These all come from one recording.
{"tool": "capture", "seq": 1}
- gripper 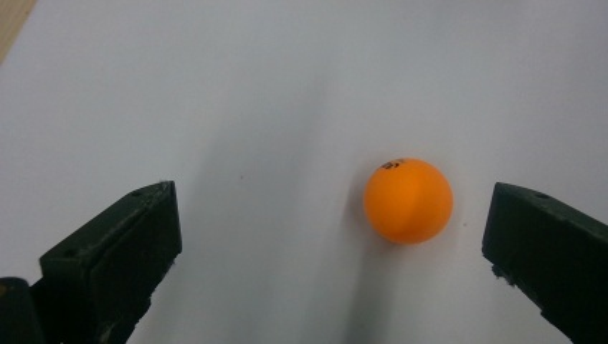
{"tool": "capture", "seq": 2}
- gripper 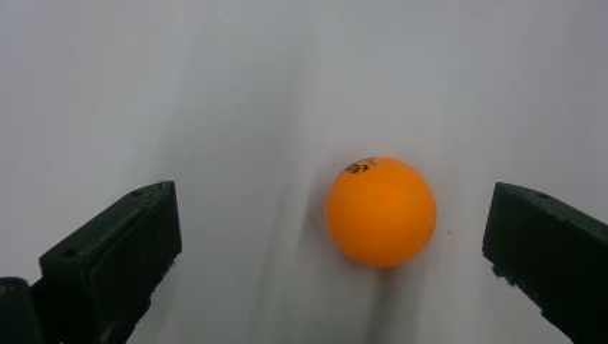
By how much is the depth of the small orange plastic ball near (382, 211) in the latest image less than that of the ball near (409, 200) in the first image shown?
3 centimetres
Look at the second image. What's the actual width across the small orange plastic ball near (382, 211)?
4 centimetres
